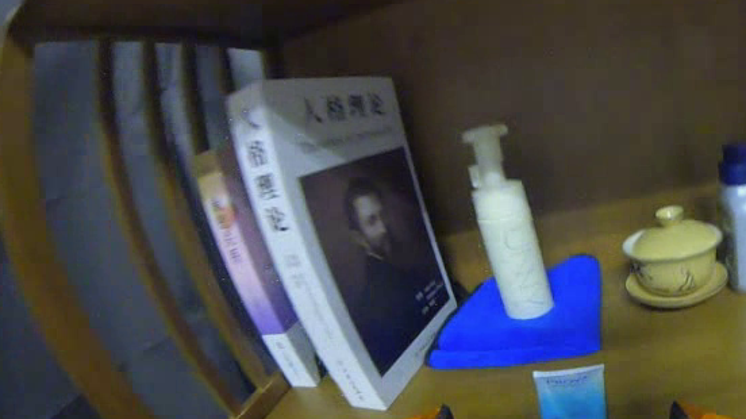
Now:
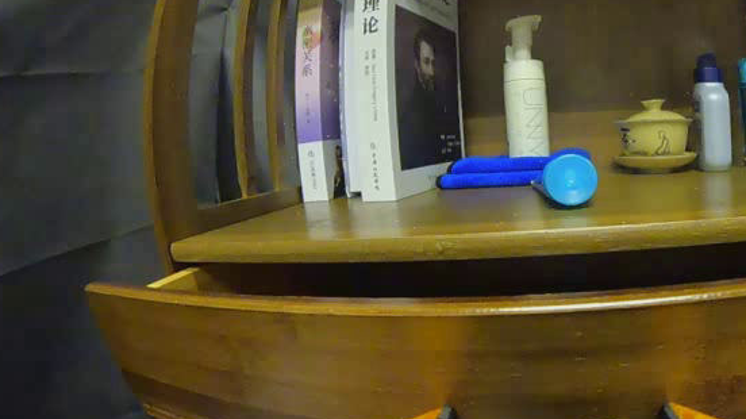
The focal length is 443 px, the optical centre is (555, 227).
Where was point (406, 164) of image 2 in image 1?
[382, 366]
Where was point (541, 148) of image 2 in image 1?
[538, 295]
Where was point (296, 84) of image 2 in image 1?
[230, 273]
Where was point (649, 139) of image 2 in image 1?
[670, 277]
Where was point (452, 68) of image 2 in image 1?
[408, 194]
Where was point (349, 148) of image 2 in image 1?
[316, 345]
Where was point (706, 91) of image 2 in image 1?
[738, 199]
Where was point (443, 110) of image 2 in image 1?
[410, 264]
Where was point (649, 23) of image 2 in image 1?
[649, 78]
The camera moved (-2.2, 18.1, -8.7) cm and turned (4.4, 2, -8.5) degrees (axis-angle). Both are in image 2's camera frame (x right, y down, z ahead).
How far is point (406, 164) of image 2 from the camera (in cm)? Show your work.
In image 1: (382, 366)
Lens distortion: too large to triangulate
Depth by eye ≈ 36.5 cm
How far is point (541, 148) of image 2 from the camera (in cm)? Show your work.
In image 1: (538, 295)
Lens distortion: too large to triangulate
Depth by eye ≈ 44.8 cm
